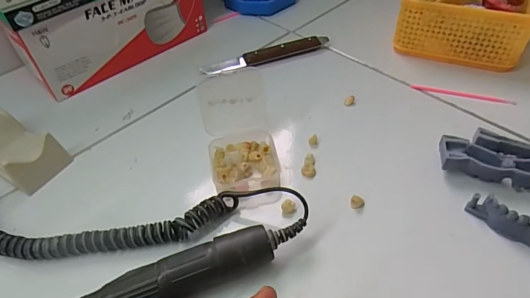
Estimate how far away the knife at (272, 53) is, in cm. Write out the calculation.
Edge pixels: (201, 72), (328, 38)
Physical span parallel to the image plane: about 14.9 cm
Apparent span = sqrt((328 - 201)^2 + (72 - 38)^2) = 131 px
Focal length: about 380 px
Distance = focal length * physical span / apparent span = 380 * 14.9 / 131 = 43.2 cm
